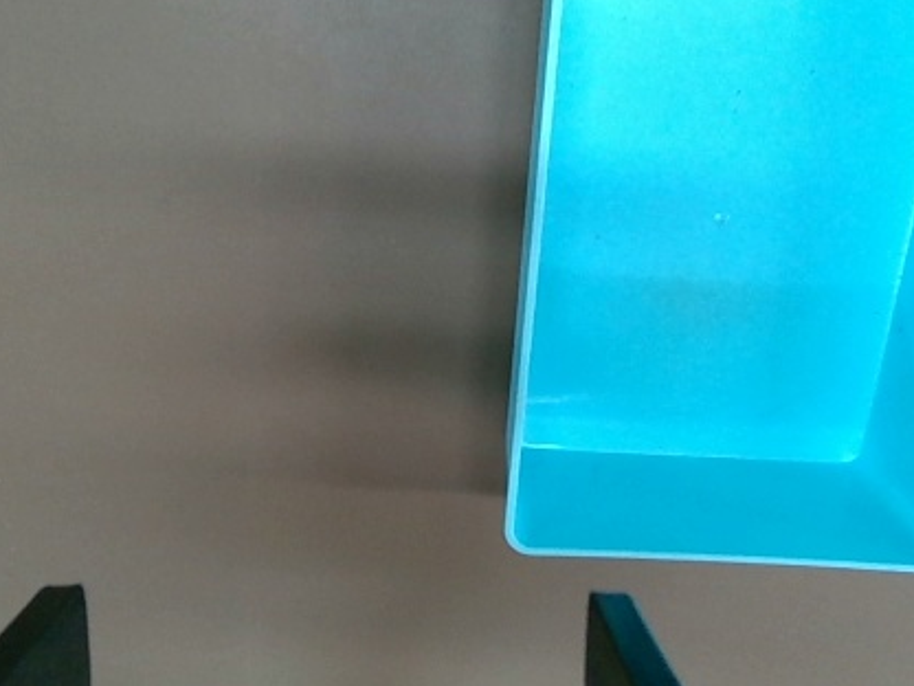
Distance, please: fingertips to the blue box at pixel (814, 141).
416 mm
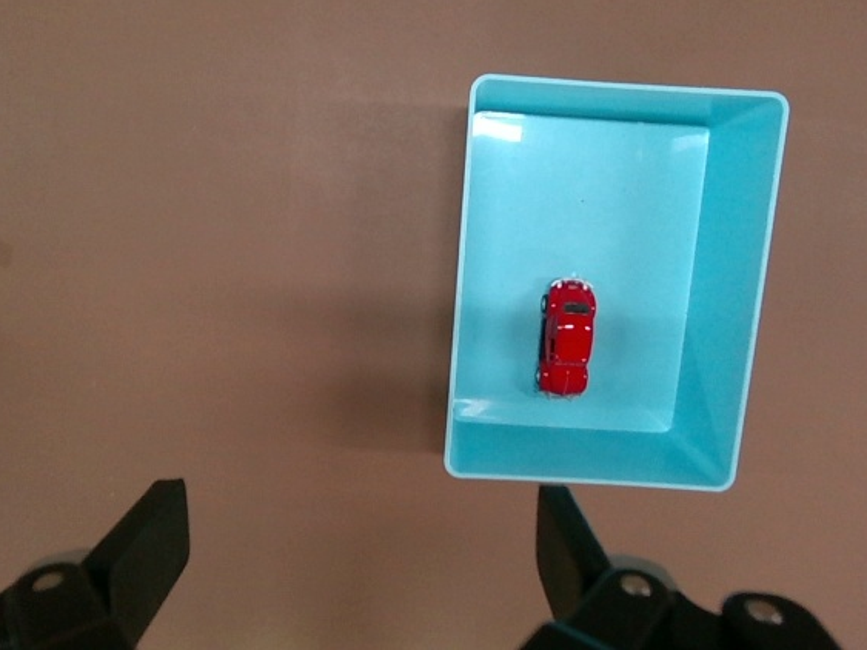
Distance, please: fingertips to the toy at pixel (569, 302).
398 mm
